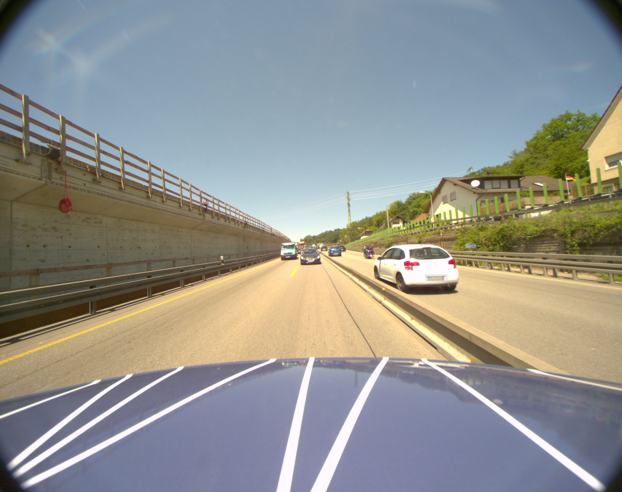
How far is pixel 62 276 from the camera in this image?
680 centimetres

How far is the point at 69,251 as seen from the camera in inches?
332

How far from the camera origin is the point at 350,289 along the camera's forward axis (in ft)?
27.6

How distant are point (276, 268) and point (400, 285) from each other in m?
13.1

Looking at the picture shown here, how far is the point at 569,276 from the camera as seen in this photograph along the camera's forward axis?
931 cm

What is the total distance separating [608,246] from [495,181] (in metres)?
29.3

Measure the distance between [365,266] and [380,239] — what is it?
1799 centimetres

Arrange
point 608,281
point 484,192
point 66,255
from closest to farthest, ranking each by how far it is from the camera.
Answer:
1. point 608,281
2. point 66,255
3. point 484,192

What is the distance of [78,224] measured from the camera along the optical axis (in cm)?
879

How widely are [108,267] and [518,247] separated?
62.8 feet

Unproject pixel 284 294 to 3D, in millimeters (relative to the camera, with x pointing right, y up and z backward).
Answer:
(-1000, -1650, -7879)

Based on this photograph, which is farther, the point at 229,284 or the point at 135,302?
the point at 229,284

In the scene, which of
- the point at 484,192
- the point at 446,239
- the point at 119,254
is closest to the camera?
the point at 119,254

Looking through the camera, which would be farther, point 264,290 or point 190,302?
point 264,290

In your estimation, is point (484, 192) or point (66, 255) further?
point (484, 192)

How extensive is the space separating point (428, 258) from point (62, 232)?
41.5 ft

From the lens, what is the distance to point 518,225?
11.8m

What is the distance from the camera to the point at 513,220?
12.1 m

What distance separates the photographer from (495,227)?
43.4ft

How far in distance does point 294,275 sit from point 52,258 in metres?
9.94

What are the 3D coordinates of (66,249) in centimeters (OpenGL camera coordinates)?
(-937, -3, -831)

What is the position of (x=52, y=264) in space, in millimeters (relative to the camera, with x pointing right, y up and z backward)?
(-9359, -564, -7883)

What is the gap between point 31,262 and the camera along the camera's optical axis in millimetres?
7255
